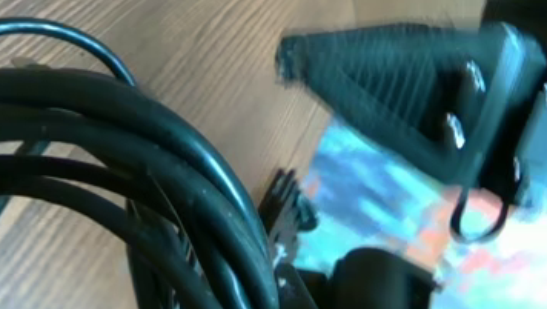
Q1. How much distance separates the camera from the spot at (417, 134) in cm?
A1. about 19.6 centimetres

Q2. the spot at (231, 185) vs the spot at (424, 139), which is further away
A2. the spot at (424, 139)

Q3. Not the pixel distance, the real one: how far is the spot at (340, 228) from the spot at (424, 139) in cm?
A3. about 101.3 centimetres

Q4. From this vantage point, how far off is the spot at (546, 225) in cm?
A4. about 99.4 centimetres

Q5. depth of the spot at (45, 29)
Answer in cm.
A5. about 26.0 centimetres

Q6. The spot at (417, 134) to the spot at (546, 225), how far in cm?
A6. about 93.8 centimetres

